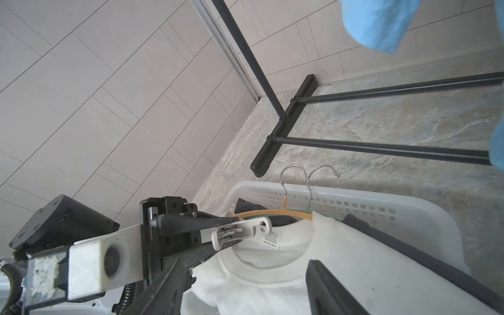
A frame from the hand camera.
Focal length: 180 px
The sideways correction needed to align the end effector with the white t-shirt at x=286, y=278 is 0.053 meters to the right.
Only counting the approach direction, the basket at x=368, y=201 is forward of the fingertip plane by 0.132 meters.
In end-effector coordinates, the vertical delta from the gripper's pointing axis to the white t-shirt at x=286, y=278 is 0.134 meters down.
Counting only the direction the gripper points, the white t-shirt at x=286, y=278 is ahead of the jaw tips by 0.082 meters.
